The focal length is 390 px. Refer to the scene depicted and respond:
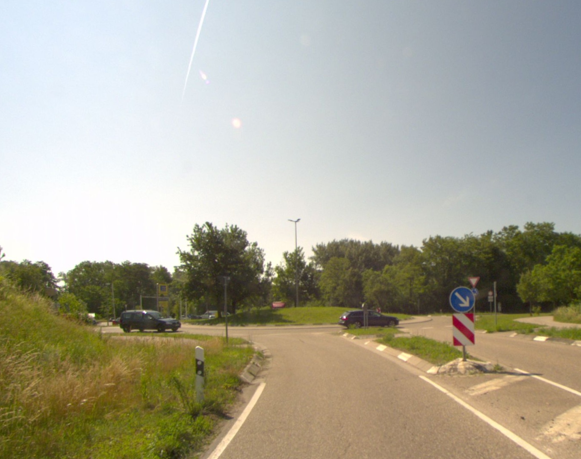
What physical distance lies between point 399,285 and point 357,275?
7.79 meters

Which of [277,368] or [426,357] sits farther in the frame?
[277,368]

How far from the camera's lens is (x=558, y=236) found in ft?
229

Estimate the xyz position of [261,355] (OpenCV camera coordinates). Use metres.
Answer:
(-1.03, 4.70, 14.56)

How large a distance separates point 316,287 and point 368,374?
44262 mm

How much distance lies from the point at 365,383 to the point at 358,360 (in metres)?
3.66

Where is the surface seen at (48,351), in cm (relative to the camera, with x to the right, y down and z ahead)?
(-552, 296, 1014)

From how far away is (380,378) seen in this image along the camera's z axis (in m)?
8.81

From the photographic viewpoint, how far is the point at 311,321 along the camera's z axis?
116 ft

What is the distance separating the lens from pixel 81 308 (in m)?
18.2

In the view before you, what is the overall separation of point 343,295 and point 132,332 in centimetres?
4515

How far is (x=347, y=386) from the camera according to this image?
7.92 meters

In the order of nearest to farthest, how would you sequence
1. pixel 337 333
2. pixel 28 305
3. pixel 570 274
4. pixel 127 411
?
1. pixel 127 411
2. pixel 28 305
3. pixel 337 333
4. pixel 570 274

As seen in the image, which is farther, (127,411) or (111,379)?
(111,379)

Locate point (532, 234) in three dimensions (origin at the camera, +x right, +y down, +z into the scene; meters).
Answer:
(45.57, 0.06, 67.41)

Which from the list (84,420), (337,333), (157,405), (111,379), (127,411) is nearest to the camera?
(84,420)

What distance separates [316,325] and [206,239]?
591 inches

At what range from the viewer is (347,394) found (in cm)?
712

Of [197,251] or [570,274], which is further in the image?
[197,251]

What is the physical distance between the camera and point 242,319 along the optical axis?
38.6m

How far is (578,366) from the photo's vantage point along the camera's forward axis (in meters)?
7.99

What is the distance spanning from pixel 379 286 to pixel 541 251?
32.1m

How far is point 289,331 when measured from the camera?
1127 inches
